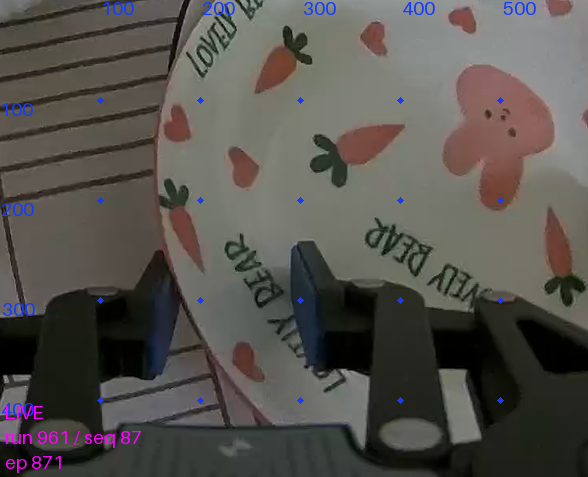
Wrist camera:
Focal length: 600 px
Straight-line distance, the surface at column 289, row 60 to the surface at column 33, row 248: 10.7 cm.
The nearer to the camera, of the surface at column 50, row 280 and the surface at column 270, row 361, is the surface at column 270, row 361.
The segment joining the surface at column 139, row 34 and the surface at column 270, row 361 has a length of 13.1 cm.
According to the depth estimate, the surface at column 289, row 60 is 18.5 cm from the camera.
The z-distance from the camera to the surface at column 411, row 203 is 19.4 cm.
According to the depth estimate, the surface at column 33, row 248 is 19.0 cm from the camera.
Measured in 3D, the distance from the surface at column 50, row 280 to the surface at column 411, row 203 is 12.2 cm.
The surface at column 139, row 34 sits 20.7 cm from the camera.
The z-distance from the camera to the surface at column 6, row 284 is 18.6 cm.
